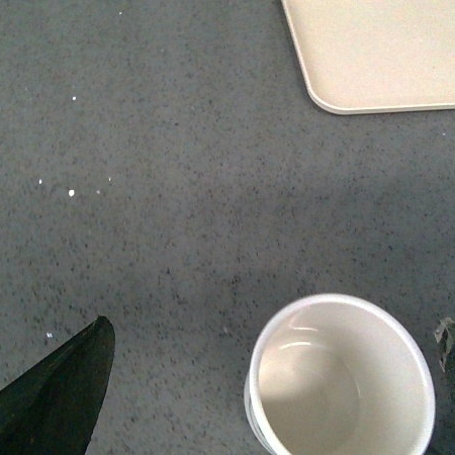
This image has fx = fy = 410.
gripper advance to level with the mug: 104 millimeters
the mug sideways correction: right: 60 millimeters
